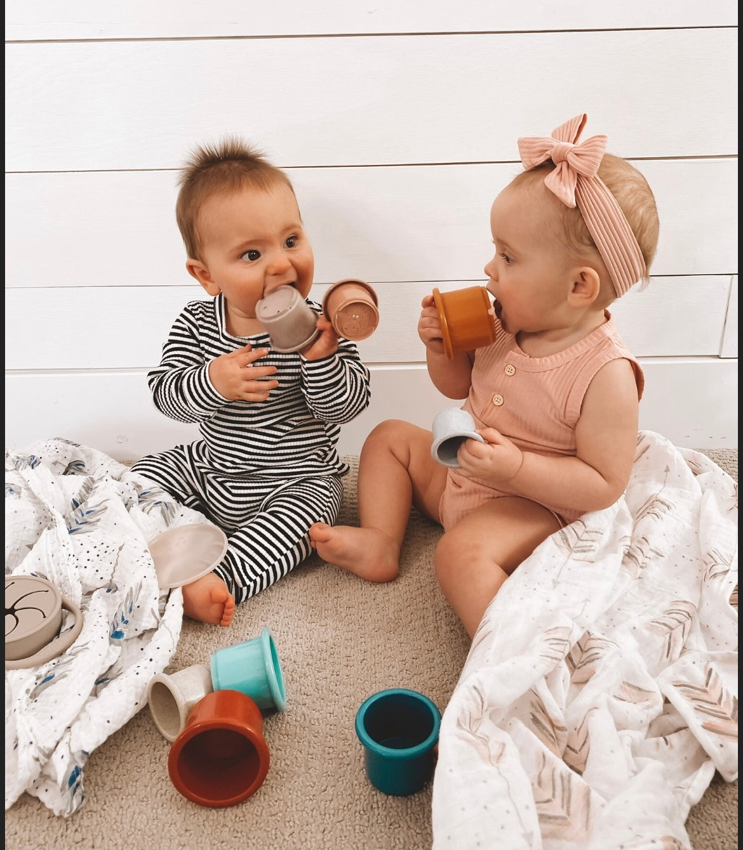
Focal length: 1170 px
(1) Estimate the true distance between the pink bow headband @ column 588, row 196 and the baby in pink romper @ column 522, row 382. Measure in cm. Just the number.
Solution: 18.5
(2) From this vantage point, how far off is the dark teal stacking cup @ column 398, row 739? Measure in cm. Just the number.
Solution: 93.0
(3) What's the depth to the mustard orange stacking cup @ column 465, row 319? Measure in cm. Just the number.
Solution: 105.5
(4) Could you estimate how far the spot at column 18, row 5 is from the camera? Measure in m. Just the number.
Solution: 1.207
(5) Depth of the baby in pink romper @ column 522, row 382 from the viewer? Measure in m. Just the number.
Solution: 1.076
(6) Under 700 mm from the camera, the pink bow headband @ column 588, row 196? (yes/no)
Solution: no
